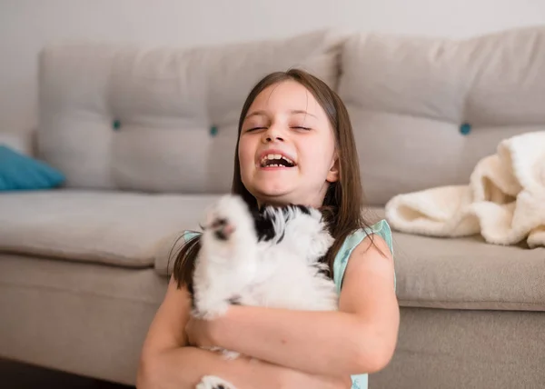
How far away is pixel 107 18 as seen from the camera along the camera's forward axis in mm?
2479

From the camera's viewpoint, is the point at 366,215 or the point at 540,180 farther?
the point at 366,215

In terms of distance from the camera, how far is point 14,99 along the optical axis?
107 inches

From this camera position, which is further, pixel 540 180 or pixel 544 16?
pixel 544 16

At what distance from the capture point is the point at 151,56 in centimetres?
203

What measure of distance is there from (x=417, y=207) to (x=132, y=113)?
127 centimetres

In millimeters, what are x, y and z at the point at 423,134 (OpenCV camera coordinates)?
(446, -176, 1501)

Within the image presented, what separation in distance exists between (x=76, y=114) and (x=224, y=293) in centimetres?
172

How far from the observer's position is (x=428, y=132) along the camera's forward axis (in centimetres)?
150

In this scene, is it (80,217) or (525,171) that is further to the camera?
(80,217)

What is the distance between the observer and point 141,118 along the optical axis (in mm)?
2004

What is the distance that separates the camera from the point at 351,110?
1.60 metres

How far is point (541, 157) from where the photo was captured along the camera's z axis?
112cm

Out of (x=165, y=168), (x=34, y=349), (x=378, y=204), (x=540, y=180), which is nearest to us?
(x=540, y=180)

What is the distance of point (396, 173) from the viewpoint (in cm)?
151

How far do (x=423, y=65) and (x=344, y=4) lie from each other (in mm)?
599

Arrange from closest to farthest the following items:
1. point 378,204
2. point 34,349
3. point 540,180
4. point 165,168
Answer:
point 540,180
point 34,349
point 378,204
point 165,168

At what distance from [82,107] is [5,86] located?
0.95 m

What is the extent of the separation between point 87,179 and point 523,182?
5.34 feet

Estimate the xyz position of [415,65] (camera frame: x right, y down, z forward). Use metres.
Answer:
(0.43, -0.39, 1.52)

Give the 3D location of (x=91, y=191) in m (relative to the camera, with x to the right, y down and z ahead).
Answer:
(-0.71, -0.01, 2.00)

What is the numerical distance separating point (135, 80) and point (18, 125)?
1089 mm

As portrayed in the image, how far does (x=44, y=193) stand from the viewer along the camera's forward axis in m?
1.93
